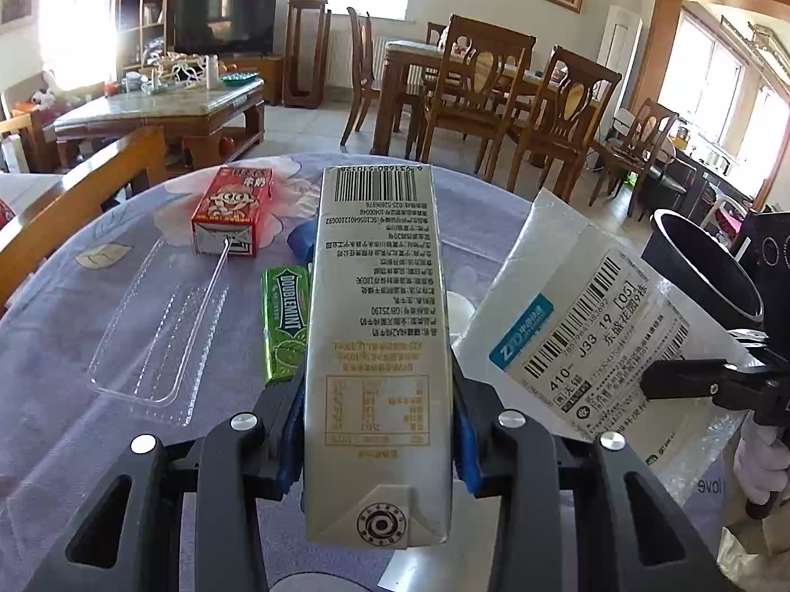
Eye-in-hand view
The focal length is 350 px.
From the camera, how far is the carton at [378, 378]?
~3.2 inches.
Does the width of the carton at [378, 378] exceed 2 inches?
No.
